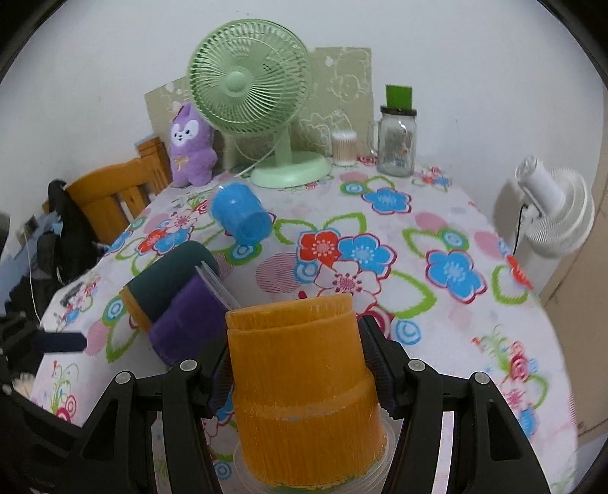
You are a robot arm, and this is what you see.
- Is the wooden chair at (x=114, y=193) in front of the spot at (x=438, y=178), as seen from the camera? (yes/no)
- no
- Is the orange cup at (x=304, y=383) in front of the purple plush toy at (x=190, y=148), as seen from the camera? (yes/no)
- yes
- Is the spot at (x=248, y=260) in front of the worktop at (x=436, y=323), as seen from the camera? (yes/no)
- no
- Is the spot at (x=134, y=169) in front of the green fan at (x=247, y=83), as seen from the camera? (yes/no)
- no
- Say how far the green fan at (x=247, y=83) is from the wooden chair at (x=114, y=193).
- Roughly 69.4 cm.
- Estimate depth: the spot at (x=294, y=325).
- Roughly 7.2 cm.
